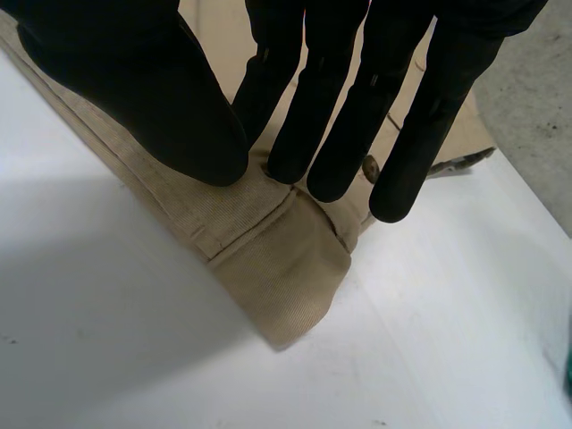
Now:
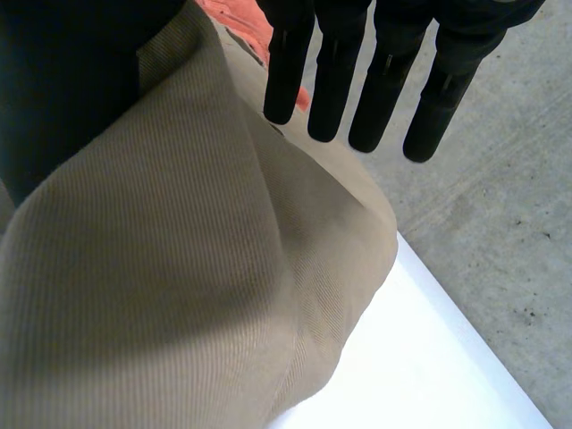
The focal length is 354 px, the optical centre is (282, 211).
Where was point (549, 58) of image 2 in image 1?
out of view
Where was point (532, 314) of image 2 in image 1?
[554, 127]
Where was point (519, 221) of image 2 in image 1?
[558, 35]
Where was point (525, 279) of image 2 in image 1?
[554, 94]
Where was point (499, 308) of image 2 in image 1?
[523, 126]
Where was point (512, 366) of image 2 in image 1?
[528, 175]
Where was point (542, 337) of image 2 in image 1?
[559, 146]
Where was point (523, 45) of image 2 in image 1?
out of view
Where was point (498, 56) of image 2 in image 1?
out of view
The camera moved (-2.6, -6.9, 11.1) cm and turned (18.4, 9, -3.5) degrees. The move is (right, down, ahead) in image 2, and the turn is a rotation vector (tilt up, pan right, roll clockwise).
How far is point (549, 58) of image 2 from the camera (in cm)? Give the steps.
Same point in image 1: out of view, so can't triangulate
Estimated depth ≈ 55.1 cm
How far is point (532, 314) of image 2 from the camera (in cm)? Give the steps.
Same point in image 1: (554, 127)
Lens distortion: small
Without the rotation = (554, 127) rotated by (-18.4, -9, 3.5) degrees = (472, 258)
Shift in x = 472 - 532 = -60 px
Pixels from centre = 472 - 282 = 190 px
Depth = (focal length · move right - pixels from centre · move ahead) / shift = (354 · (-2.6) - 190 · 11.1) / (-60) = (-920.4 - 2109) / (-60) = -3029.4 / (-60) = 50.5 cm
